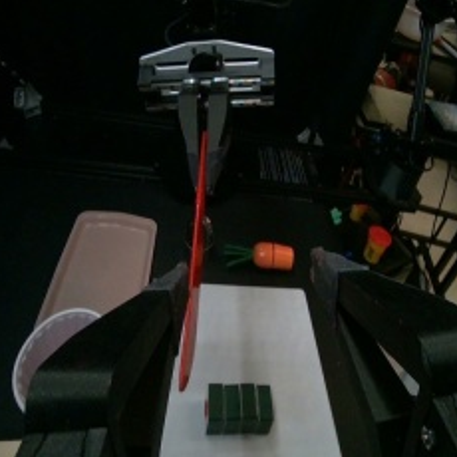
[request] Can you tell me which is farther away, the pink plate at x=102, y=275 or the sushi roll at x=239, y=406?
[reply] The pink plate.
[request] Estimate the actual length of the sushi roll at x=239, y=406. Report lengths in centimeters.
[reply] 8 cm.
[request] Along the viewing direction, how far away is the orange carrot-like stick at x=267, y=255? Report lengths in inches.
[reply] 22 in.
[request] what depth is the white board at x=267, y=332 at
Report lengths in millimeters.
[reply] 515 mm.
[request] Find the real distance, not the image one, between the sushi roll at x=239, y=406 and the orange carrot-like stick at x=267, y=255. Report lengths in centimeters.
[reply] 22 cm.
